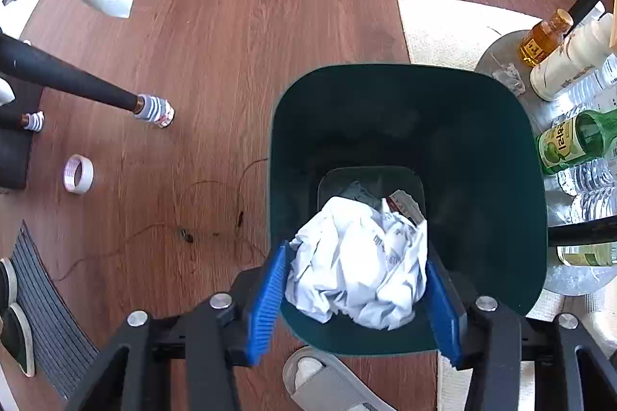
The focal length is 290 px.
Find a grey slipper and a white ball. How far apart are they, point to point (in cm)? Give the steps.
Grey slipper: at (340, 399), depth ≈ 34.8 cm
White ball: at (359, 270), depth ≈ 10.2 cm
Offset across the image ≈ 31.4 cm
Depth offset = 34.8 − 10.2 = 24.6 cm
Straight-line distance = √(offset across the image² + depth offset²) = √(31.4² + 24.6²) = 39.9 cm
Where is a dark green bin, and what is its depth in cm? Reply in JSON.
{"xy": [488, 160], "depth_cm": 29.4}
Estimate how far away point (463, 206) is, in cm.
36.5
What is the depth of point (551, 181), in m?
0.378
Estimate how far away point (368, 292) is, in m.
0.100
